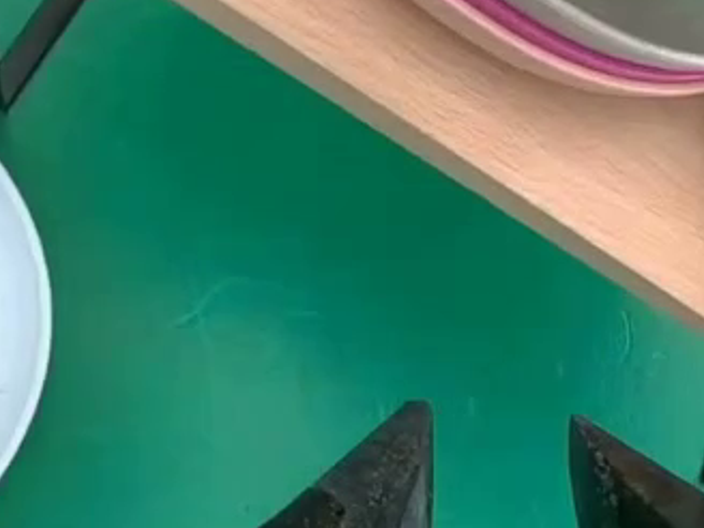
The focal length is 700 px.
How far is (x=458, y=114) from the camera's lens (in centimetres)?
17.9

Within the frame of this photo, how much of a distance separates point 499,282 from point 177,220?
153 mm

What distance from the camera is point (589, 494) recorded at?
89 mm

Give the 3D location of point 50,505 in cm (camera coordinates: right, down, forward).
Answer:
(-10.7, 8.7, 25.4)

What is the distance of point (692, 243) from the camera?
202 millimetres

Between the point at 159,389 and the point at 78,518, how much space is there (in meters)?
0.053

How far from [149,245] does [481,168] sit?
0.155m

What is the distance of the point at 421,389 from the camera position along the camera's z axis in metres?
0.313

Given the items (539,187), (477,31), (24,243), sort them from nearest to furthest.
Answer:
(477,31), (539,187), (24,243)

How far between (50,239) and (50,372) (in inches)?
1.95

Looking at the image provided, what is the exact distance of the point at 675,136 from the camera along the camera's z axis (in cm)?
20.5

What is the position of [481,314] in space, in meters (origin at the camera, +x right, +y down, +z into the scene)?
(0.063, 0.024, 0.332)

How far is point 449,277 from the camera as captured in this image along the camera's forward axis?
0.329 meters

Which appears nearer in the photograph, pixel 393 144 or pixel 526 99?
pixel 526 99

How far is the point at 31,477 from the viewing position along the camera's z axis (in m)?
0.254

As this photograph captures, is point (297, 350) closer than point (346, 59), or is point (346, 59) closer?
point (346, 59)

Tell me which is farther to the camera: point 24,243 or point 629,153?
point 24,243

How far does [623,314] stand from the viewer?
0.364 m

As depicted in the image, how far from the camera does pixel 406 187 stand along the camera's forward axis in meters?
0.330

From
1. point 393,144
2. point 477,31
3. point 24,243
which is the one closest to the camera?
point 477,31

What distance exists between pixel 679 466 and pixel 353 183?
0.236m

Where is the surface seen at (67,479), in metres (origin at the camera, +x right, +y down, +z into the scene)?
(-0.102, 0.078, 0.258)

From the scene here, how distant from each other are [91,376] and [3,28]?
13.5cm
